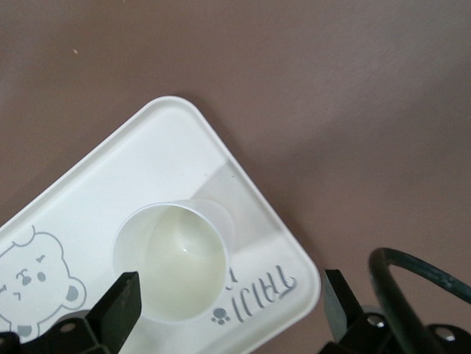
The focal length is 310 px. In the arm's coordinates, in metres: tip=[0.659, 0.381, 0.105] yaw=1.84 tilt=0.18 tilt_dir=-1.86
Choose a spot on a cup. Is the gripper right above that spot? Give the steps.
Cup: at (175, 242)
Where the gripper would land: (257, 228)
Offset right in the image: about -0.070 m
Offset up in the image: about -0.012 m
Image right, in the arm's axes = (cos(yaw), sin(yaw)) = (cos(1.84), sin(1.84)) = (-0.266, 0.964)
Image up, in the arm's axes = (-sin(yaw), cos(yaw)) = (-0.964, -0.266)
Move = offset right * image right + offset up * image up = -0.070 * (-0.266, 0.964) + (-0.012) * (-0.964, -0.266) = (0.030, -0.064) m
Goal = tip + move = (0.659, 0.381) + (0.030, -0.064) = (0.689, 0.317) m
Length of the move = sqrt(0.030^2 + (-0.064)^2) = 0.071 m
Lined up (within 0.02 m)? 0.071 >= 0.02, so no
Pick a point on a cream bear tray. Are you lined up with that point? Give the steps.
Cream bear tray: at (52, 271)
Where the gripper would land: (257, 228)
Offset right in the image: about -0.198 m
Offset up in the image: about -0.047 m
Image right, in the arm's axes = (cos(yaw), sin(yaw)) = (cos(1.84), sin(1.84)) = (-0.266, 0.964)
Image up, in the arm's axes = (-sin(yaw), cos(yaw)) = (-0.964, -0.266)
Move = offset right * image right + offset up * image up = -0.198 * (-0.266, 0.964) + (-0.047) * (-0.964, -0.266) = (0.098, -0.178) m
Goal = tip + move = (0.659, 0.381) + (0.098, -0.178) = (0.757, 0.203) m
Length of the move = sqrt(0.098^2 + (-0.178)^2) = 0.203 m
Lined up (within 0.02 m)? 0.203 >= 0.02, so no
